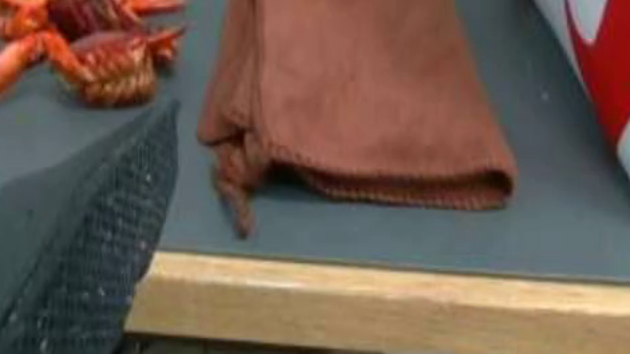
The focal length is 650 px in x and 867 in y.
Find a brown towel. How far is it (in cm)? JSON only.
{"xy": [344, 83], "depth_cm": 33.7}
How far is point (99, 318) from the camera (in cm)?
9.4
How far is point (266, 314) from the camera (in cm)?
24.9
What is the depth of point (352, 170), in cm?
27.8
